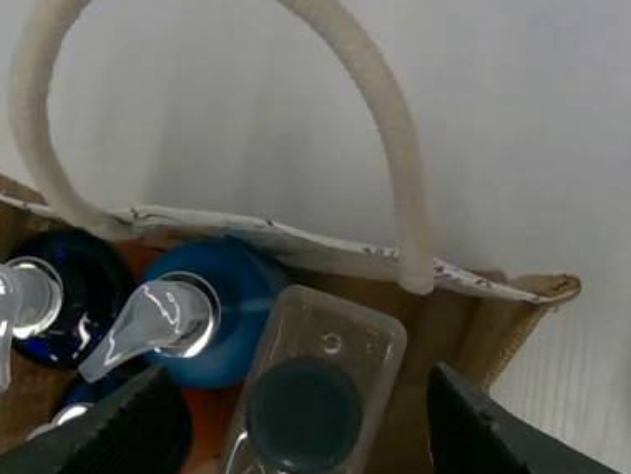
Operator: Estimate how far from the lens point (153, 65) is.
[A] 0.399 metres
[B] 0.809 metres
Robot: A
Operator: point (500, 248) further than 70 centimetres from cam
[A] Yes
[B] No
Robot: B
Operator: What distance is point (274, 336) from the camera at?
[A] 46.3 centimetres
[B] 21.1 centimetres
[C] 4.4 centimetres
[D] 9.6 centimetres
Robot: B
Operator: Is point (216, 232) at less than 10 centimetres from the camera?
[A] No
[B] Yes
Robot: A
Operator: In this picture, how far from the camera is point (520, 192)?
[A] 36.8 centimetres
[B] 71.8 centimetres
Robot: A
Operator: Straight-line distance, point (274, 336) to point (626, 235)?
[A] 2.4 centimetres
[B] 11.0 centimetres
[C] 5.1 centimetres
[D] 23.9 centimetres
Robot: D
